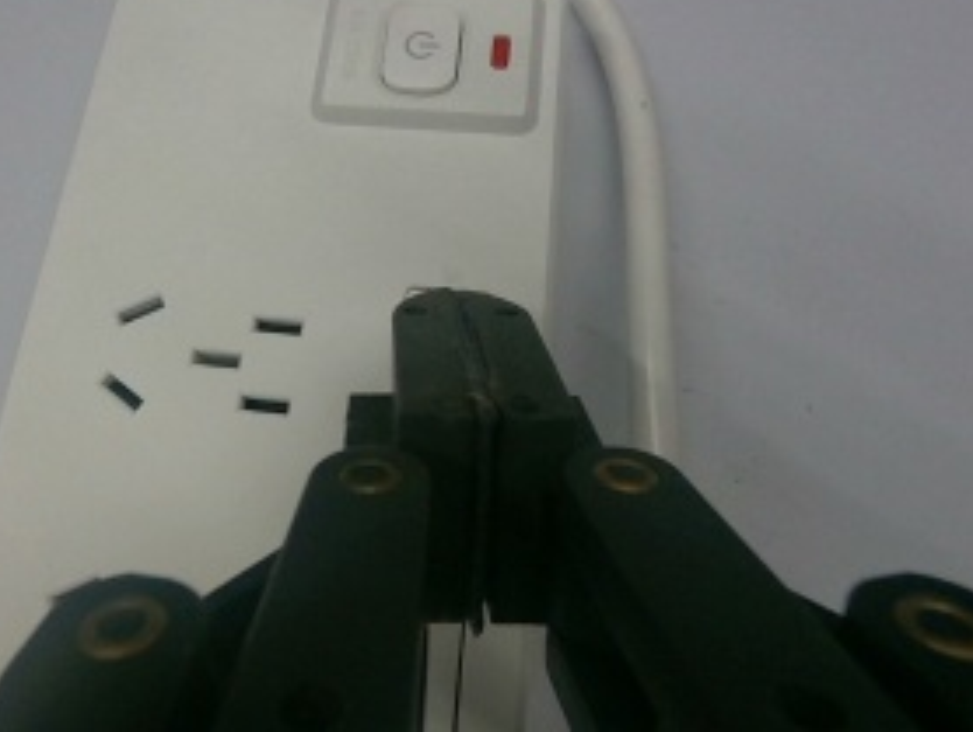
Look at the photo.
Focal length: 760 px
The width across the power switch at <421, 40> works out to 13 mm.
